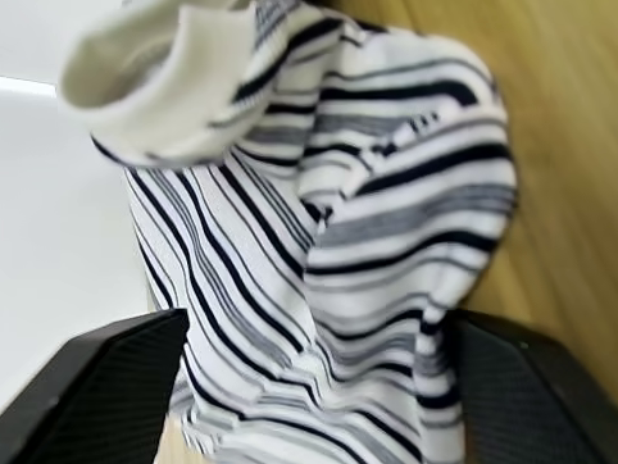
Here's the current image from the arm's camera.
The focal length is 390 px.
- nearer of pixel <231, 286> and pixel <398, 0>: pixel <398, 0>
- pixel <394, 296> camera distance: 10 centimeters
- pixel <407, 119> z distance from camera: 10 centimeters
- distance from camera to pixel <499, 36>: 9 centimeters
- pixel <417, 160> depth estimate: 9 centimeters
- depth at pixel <519, 309>: 8 centimeters
- pixel <398, 0> to pixel <417, 160> straight line: 5 centimeters
- Euclidean pixel <407, 119>–pixel <519, 309>: 5 centimeters
